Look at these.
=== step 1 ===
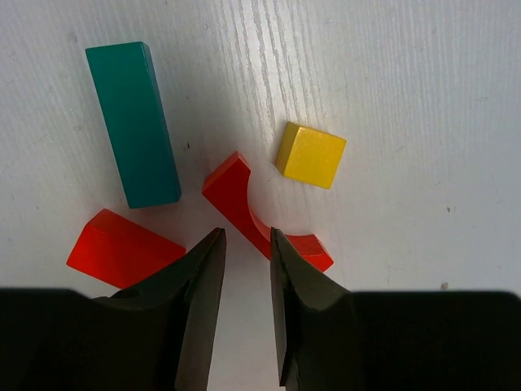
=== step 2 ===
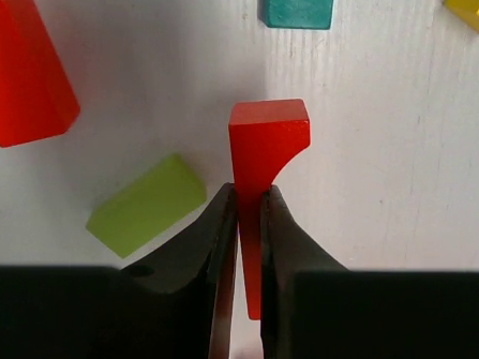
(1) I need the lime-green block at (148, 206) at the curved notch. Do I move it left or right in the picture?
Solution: right
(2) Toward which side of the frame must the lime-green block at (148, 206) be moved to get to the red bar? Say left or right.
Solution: left
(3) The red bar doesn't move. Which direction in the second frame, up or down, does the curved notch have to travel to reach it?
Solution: up
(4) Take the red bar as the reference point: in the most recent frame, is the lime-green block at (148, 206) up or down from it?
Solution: down
